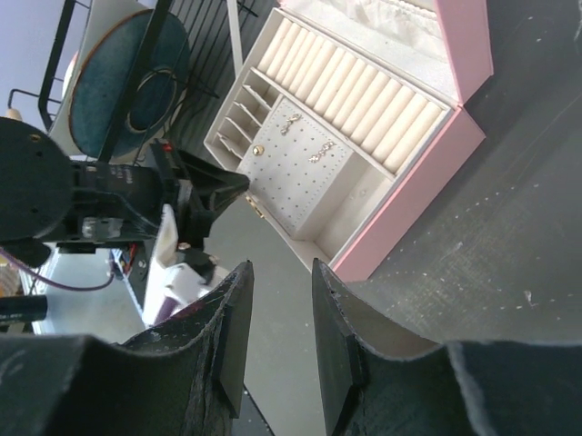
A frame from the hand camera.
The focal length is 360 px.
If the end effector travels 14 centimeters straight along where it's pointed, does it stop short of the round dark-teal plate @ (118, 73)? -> yes
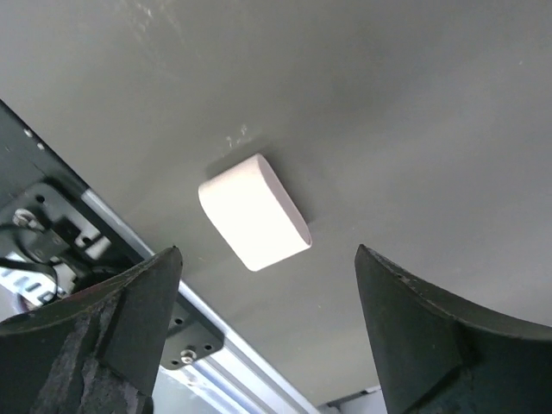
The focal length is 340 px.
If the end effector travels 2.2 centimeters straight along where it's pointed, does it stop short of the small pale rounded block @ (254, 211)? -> yes
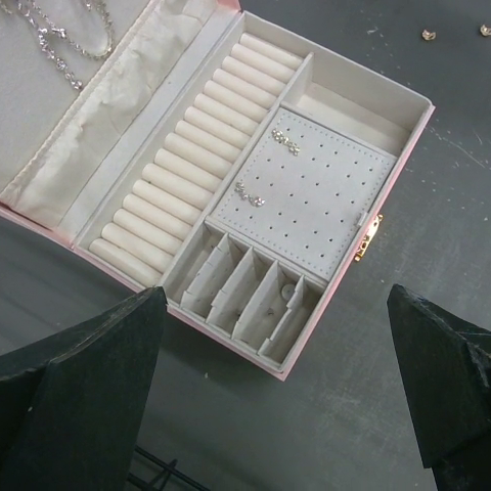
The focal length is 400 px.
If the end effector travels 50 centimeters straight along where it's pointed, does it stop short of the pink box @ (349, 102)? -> no
